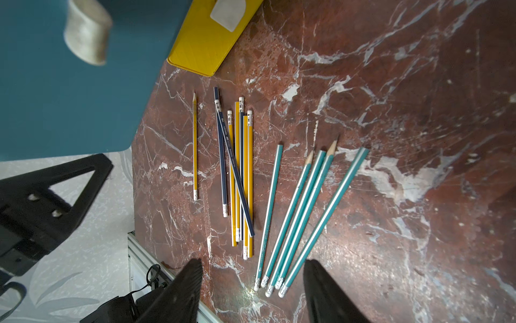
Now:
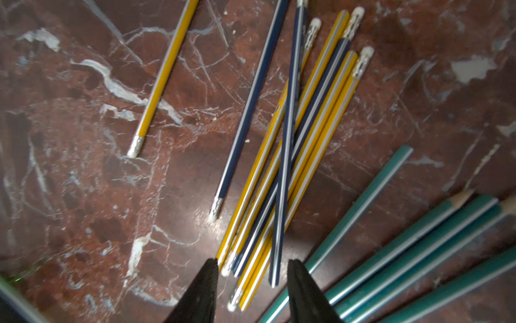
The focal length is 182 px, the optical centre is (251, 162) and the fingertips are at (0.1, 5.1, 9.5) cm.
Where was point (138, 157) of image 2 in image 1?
[198, 199]
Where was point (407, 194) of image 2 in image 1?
[291, 166]
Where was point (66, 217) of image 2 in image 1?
[185, 237]
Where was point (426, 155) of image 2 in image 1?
[291, 143]
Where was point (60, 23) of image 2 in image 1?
[165, 157]
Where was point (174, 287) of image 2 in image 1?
[225, 256]
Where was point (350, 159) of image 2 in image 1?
[264, 161]
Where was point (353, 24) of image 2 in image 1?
[240, 105]
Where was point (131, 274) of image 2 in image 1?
[210, 256]
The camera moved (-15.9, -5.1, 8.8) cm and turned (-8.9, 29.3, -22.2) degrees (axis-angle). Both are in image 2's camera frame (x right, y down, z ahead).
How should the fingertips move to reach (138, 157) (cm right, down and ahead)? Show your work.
Same point in image 1: (198, 199)
Lens distortion: small
Without the rotation = (198, 199) rotated by (8.9, -29.3, 22.2) degrees = (60, 125)
Shift in x = 60 − 138 = -78 px
Pixels from centre = 60 − 251 = -191 px
Depth = (focal length × move right − pixels from centre × move ahead) ÷ shift = (182 × (-15.9) − (-191) × 8.8) ÷ (-78) = (-2893.8 − (-1680.8)) ÷ (-78) = -1213 ÷ (-78) = 15.6 cm
Right of the camera = (x − centre x) × depth ÷ focal length = (138 − 251) × 15.6 ÷ 182 = -9.7 cm
Down from the camera = (y − centre y) × depth ÷ focal length = (157 − 162) × 15.6 ÷ 182 = -0.4 cm
Offset = (right, down, depth) − fingertips = (-9.7, -0.4, 15.6) − (0.1, 5.1, 9.5) = (-9.8, -5.5, 6.1) cm
Between the fingers? no
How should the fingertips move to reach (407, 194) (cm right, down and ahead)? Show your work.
Same point in image 1: (291, 166)
Lens distortion: small
Without the rotation = (291, 166) rotated by (8.9, -29.3, 22.2) degrees = (199, 134)
Shift in x = 199 − 407 = -208 px
Pixels from centre = 199 − 251 = -52 px
Depth = (focal length × move right − pixels from centre × move ahead) ÷ shift = (182 × (-15.9) − (-52) × 8.8) ÷ (-208) = (-2893.8 − (-457.6)) ÷ (-208) = -2436.2 ÷ (-208) = 11.7 cm
Right of the camera ≈ 10.0 cm
Down from the camera ≈ 1.9 cm
Offset = (right, down, depth) − fingertips = (10.0, 1.9, 11.7) − (0.1, 5.1, 9.5) = (9.9, -3.2, 2.2) cm
Between the fingers? no
